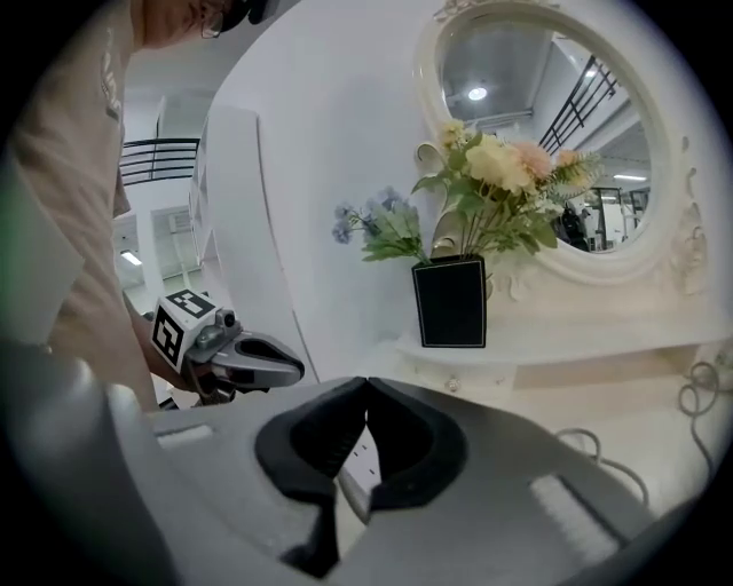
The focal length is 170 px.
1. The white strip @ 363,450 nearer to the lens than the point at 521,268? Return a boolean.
True
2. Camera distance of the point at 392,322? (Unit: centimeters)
It's roughly 48 cm from the lens.
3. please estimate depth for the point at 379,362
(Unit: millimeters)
391 mm.
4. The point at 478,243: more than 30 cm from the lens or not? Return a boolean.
False
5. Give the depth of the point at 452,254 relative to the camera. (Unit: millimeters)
It's about 290 mm away.
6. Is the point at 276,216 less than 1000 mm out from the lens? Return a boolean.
True
